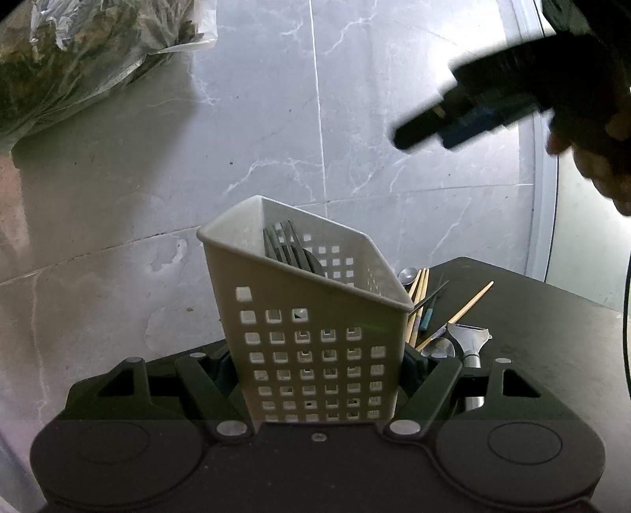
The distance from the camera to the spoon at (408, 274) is 46.6 centimeters.
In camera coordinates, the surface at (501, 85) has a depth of 9.9 centimeters.
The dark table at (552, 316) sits 31.1 centimeters from the camera.
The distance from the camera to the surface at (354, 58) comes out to 32.5 centimeters.
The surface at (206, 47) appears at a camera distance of 20.7 centimeters.
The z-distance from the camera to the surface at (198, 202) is 28.7 centimeters.
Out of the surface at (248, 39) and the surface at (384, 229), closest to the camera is the surface at (248, 39).
